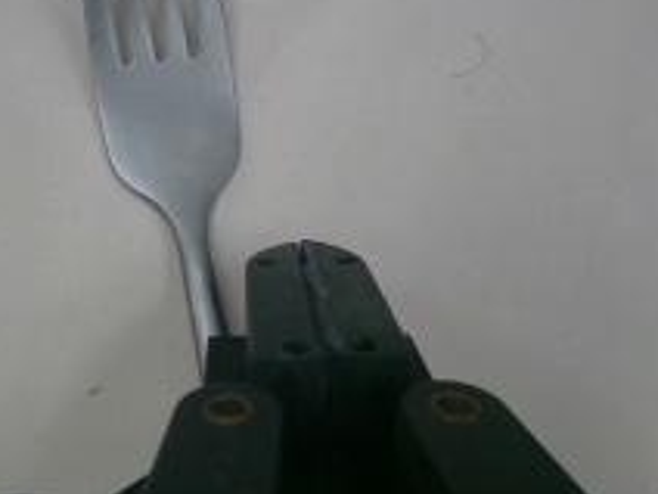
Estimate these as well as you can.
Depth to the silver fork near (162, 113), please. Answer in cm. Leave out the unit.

11.7

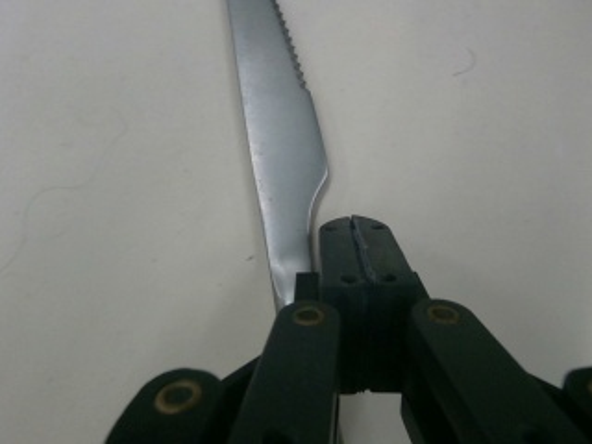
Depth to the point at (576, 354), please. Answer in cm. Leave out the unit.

11.0

